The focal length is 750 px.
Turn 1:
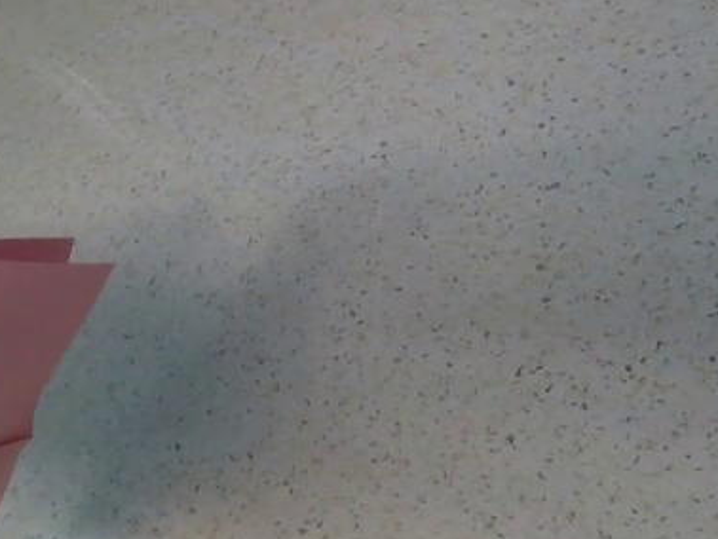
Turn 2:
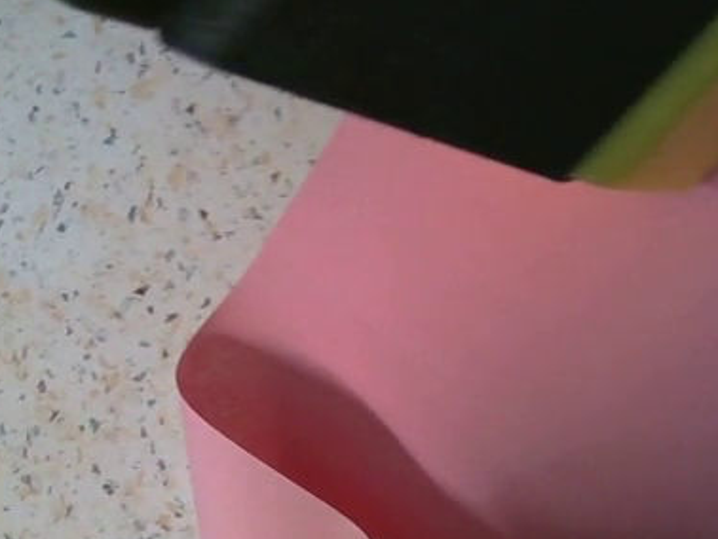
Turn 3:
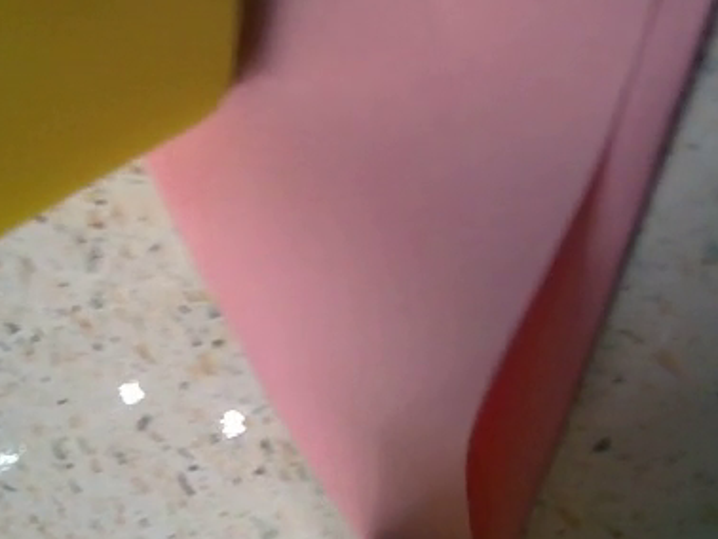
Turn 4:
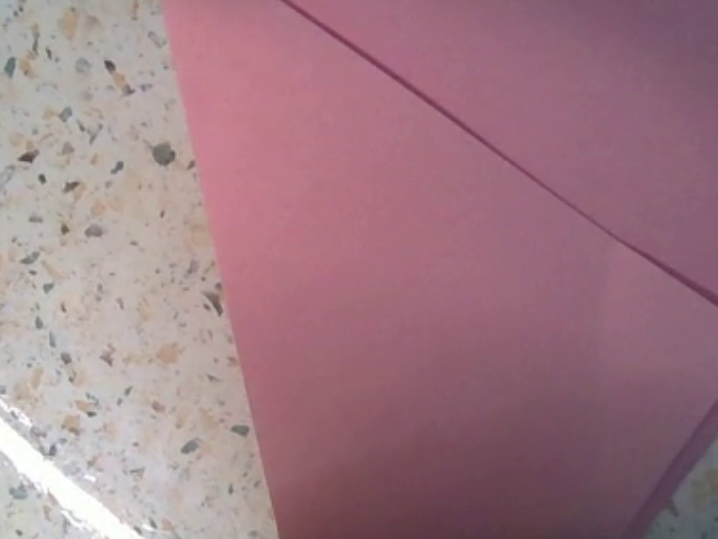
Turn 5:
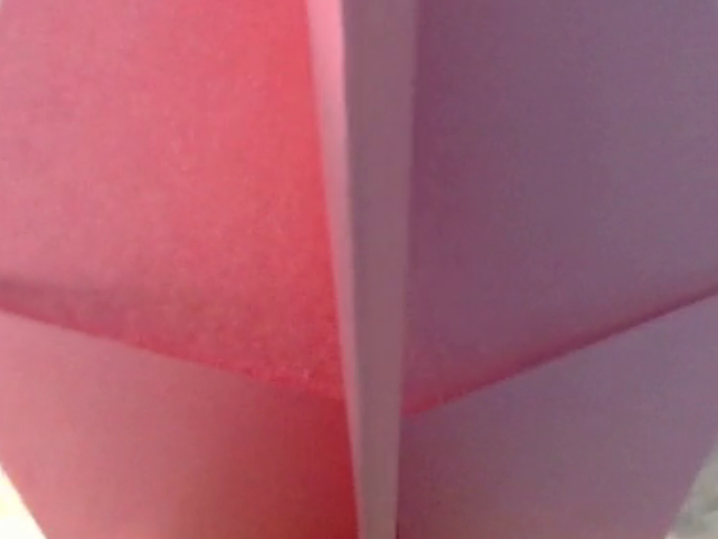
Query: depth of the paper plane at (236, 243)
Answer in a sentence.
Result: Seen from the camera, the paper plane at (236, 243) lies at a depth of 3.1 inches.
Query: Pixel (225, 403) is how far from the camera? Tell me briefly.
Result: Pixel (225, 403) appears at a camera distance of 3.1 inches.
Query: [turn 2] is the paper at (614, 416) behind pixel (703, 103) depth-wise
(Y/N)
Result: Y
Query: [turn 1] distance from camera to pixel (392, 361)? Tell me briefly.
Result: Measured from the camera, pixel (392, 361) is 14.6 inches away.
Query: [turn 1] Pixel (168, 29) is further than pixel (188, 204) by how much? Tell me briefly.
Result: The range offset of pixel (168, 29) beyond pixel (188, 204) is 4.0 inches.
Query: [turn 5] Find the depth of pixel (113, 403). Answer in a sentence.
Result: The distance between the camera and pixel (113, 403) comes out to 3.2 inches.
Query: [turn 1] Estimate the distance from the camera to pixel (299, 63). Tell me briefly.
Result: Looking through the camera, pixel (299, 63) is about 19.8 inches away.
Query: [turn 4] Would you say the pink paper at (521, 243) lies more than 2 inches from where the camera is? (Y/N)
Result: Y
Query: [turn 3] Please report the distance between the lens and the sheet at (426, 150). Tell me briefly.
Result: The depth of the sheet at (426, 150) is 2.7 inches.
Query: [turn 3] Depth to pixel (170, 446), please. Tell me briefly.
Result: The distance between the lens and pixel (170, 446) is 4.5 inches.
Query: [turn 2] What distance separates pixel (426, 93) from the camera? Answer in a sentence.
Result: As far as I can tell, pixel (426, 93) is 2.3 inches from the camera.
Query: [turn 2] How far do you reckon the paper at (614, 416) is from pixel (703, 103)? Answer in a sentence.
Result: distance from the paper at (614, 416) to pixel (703, 103) is roughly 1.9 inches
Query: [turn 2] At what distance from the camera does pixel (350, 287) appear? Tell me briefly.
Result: The z-distance from the camera to pixel (350, 287) is 4.8 inches.
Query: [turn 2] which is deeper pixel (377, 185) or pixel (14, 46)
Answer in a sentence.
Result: Between pixel (377, 185) and pixel (14, 46), the object deeper in the scene is pixel (14, 46).
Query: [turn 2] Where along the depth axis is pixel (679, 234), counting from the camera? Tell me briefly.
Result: The camera is separated from pixel (679, 234) by 3.9 inches.
